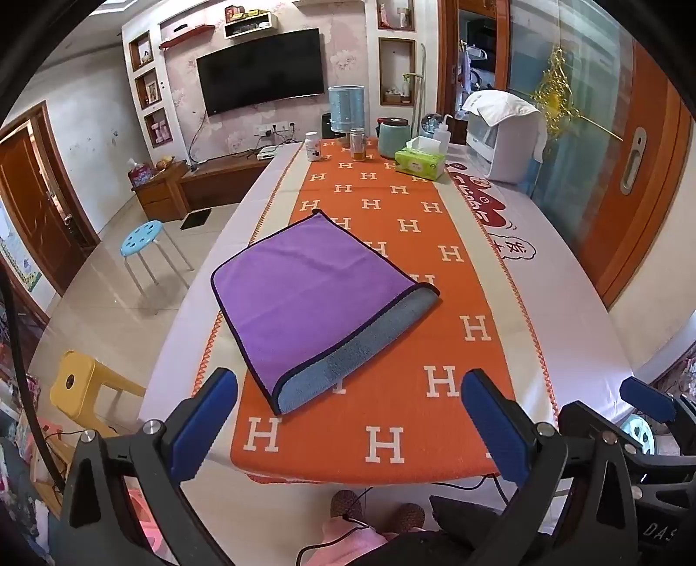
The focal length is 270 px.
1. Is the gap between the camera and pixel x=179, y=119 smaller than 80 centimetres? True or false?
false
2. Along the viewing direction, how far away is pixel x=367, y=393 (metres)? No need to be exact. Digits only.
0.33
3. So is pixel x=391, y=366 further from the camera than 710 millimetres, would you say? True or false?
false
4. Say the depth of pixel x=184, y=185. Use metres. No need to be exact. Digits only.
2.03
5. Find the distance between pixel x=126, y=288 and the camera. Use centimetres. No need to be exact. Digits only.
160
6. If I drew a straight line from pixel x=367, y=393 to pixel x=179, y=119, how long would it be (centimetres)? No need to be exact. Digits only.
290
